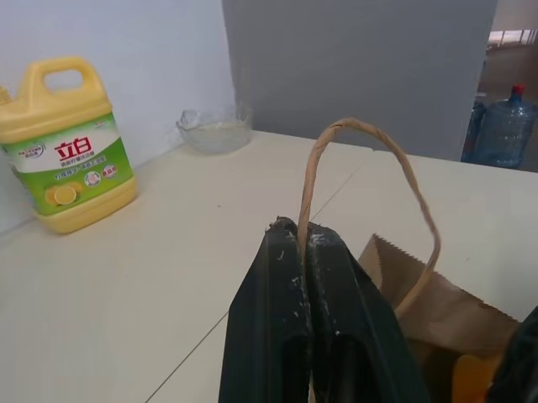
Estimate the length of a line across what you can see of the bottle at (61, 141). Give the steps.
True size ≈ 23.2 cm
Endpoints: (30, 64), (94, 222)
Size in the image = √((94 − 30)² + (222 − 64)²) = 170 px
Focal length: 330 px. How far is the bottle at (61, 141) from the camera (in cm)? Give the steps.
Depth = focal length × true size / size in the image = 330 × 23.2 / 170 = 45.0 cm
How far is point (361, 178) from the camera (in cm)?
54.6
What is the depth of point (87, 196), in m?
0.50
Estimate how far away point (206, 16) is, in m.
0.74
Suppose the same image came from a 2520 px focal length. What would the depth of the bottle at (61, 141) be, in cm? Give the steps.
Depth = focal length × true size / size in the image = 2520 × 23.2 / 170 = 343.9 cm
